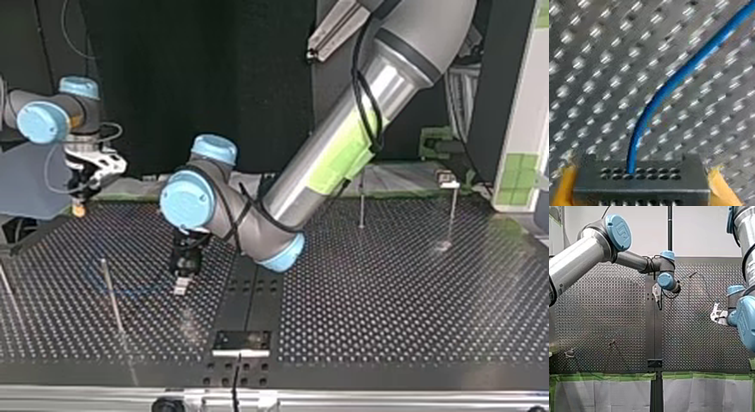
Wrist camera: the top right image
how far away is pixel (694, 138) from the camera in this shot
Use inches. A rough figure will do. Somewhere near 12 inches.
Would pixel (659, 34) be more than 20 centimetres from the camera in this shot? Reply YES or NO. YES
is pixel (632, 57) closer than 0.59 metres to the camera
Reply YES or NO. YES
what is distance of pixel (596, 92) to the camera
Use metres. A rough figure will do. Close to 0.27 metres.
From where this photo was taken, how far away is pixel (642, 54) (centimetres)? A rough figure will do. Its depth is about 26 centimetres.
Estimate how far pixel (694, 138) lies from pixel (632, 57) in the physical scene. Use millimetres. 84 millimetres or so.
